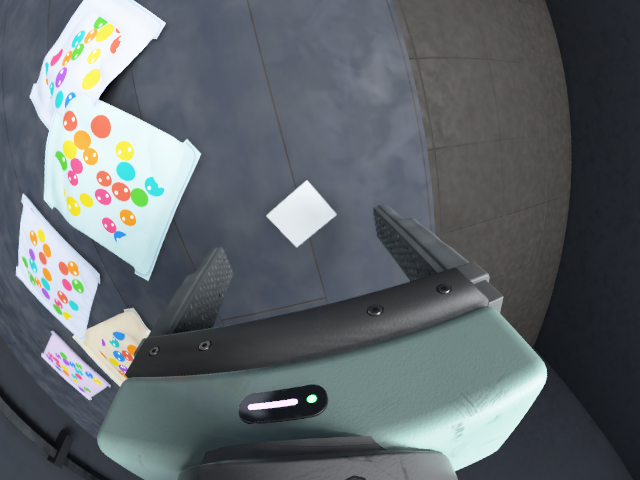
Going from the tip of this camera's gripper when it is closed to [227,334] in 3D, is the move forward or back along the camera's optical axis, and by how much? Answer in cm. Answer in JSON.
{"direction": "back", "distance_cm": 11.4}

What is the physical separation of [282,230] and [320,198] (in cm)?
4.4

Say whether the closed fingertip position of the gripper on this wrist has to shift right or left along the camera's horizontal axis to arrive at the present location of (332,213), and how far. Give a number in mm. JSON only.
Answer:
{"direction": "right", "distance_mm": 25}

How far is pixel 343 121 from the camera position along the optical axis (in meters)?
0.203

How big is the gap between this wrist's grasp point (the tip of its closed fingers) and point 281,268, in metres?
0.074

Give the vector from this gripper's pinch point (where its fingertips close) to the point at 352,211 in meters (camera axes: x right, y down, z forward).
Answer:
(0.044, -0.027, 0.049)

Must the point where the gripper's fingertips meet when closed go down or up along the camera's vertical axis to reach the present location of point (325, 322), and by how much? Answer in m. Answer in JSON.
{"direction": "down", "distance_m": 0.021}

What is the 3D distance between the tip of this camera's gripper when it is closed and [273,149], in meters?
0.084

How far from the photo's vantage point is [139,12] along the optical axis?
136 millimetres

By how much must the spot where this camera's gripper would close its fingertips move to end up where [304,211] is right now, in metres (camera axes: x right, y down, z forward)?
(0.001, -0.026, 0.042)

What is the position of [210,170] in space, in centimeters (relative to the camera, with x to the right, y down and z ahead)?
(-9.5, -6.0, 20.8)

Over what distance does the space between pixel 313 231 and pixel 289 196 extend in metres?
0.039

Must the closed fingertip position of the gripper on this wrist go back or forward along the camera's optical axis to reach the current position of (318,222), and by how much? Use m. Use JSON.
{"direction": "forward", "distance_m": 0.047}

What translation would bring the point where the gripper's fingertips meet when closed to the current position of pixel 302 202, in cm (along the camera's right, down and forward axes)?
(-0.1, -3.4, 3.9)

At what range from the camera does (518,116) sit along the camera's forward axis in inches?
37.46

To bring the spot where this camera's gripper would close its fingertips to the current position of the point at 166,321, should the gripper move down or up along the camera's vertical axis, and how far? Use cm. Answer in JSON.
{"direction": "down", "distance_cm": 3.6}

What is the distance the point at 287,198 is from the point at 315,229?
3.8cm

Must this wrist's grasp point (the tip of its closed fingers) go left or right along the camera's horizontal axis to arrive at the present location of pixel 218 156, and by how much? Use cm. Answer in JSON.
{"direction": "left", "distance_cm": 7.2}

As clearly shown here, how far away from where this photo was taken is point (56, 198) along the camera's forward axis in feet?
0.614

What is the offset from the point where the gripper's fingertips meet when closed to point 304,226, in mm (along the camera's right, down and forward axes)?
(0, -13, 48)
